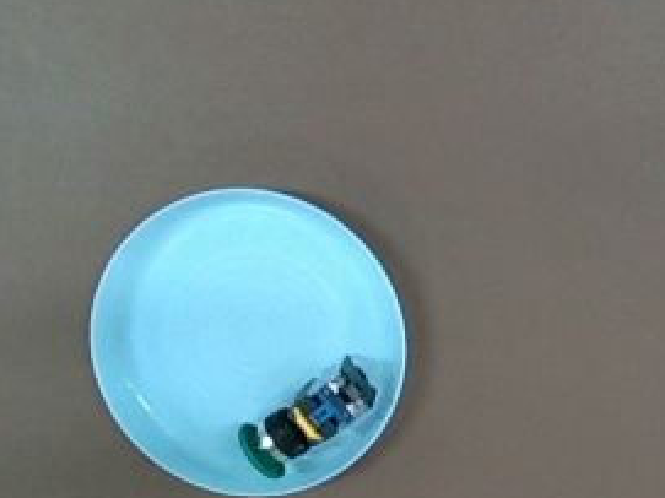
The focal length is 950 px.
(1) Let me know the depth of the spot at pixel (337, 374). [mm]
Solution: 558 mm
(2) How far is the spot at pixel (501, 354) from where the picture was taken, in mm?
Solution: 562 mm
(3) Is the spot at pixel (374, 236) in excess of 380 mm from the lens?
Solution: yes
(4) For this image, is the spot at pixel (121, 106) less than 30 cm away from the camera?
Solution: no
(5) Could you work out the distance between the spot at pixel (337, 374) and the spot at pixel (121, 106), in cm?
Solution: 19.9 cm
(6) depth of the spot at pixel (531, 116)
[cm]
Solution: 54.3 cm
